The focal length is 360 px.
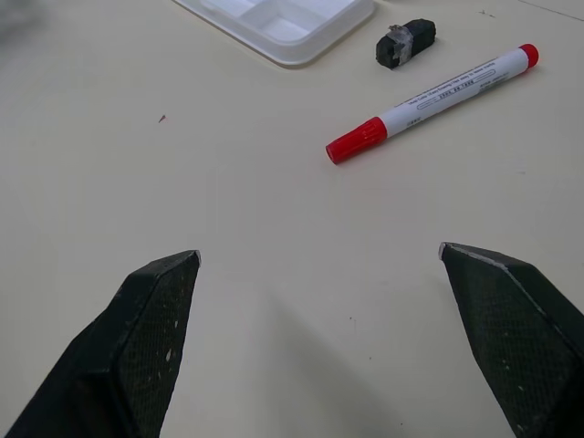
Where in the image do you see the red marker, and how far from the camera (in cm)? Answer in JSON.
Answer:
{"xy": [429, 100], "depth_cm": 20.1}

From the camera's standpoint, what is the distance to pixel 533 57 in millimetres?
203

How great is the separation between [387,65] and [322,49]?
0.05 meters

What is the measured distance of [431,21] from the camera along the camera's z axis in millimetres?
225

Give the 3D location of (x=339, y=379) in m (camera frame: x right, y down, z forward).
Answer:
(0.020, 0.062, 0.140)

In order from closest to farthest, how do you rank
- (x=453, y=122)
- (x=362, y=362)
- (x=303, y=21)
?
(x=362, y=362) → (x=453, y=122) → (x=303, y=21)

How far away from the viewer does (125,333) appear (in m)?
0.06

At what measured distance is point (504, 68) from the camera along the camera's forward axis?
20.3 centimetres

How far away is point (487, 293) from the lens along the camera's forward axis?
0.260ft

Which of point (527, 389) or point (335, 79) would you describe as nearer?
point (527, 389)

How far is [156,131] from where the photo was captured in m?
0.24

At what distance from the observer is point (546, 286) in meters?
0.07

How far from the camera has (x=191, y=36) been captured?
0.28m

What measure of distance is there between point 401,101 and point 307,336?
0.488 ft

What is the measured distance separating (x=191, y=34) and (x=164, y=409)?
0.29 m

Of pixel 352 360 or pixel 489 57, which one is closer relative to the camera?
pixel 352 360

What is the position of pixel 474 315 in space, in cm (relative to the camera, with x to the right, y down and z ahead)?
(4.4, 2.2, 8.5)
